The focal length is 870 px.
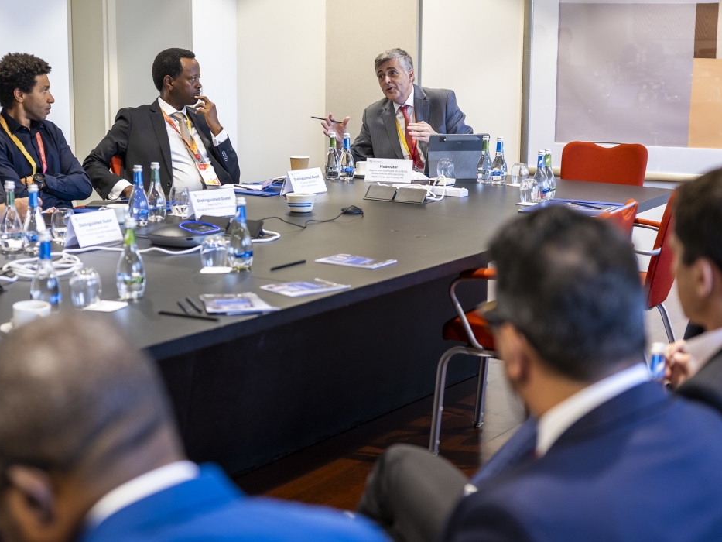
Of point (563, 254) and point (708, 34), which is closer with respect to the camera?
point (563, 254)

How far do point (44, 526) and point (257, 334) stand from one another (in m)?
2.18

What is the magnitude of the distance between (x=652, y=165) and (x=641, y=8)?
1.14 m

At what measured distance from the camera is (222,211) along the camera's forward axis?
3.41m

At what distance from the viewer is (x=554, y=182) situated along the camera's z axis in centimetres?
437

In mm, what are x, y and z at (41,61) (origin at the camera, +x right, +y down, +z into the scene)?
(-1603, -1050, 4344)

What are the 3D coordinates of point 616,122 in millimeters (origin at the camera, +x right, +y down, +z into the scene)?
(1925, -1117, 6605)

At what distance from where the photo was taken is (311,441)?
10.7 feet

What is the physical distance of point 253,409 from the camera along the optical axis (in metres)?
2.95

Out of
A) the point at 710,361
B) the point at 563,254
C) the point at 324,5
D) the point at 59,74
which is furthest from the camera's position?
the point at 324,5

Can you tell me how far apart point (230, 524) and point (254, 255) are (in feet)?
6.68

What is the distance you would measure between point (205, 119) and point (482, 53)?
2.77 meters

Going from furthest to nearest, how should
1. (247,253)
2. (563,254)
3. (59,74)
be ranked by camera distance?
(59,74) → (247,253) → (563,254)

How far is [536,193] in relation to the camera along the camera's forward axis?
4.02 m

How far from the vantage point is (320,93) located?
737 centimetres

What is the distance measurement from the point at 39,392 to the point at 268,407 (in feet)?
7.69

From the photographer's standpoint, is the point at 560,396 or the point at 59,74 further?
the point at 59,74

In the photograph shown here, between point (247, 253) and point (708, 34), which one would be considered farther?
point (708, 34)

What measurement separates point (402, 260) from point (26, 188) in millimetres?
2225

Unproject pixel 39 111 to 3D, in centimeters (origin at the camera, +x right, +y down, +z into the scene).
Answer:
(-158, -78, 427)

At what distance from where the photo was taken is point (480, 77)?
22.6ft

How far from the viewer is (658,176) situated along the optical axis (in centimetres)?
642

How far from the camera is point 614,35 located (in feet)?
21.3
